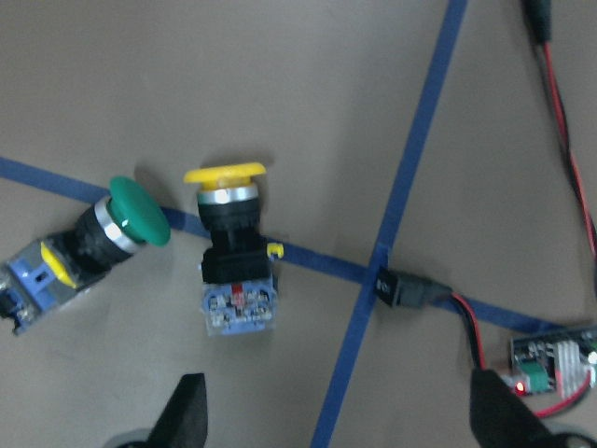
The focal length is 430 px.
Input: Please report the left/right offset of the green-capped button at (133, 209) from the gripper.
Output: I'd say 0.088m left.
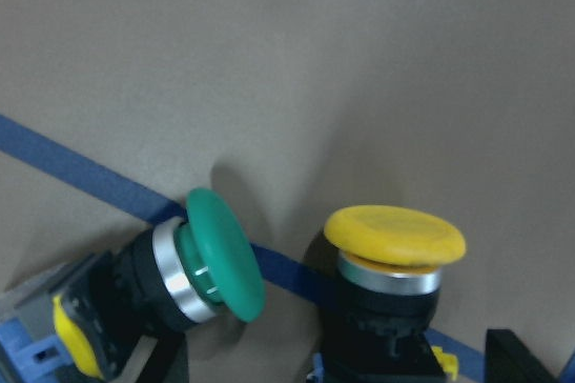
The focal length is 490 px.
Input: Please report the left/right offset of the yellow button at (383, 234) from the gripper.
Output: I'd say 0.013m right.
